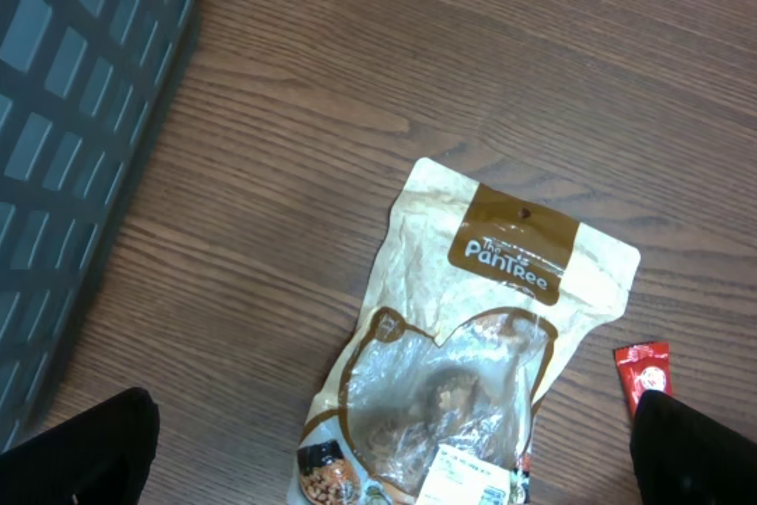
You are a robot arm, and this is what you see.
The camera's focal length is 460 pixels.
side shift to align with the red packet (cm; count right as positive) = +16.5
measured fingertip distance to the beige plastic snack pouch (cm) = 18.6
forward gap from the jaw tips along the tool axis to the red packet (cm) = 16.4
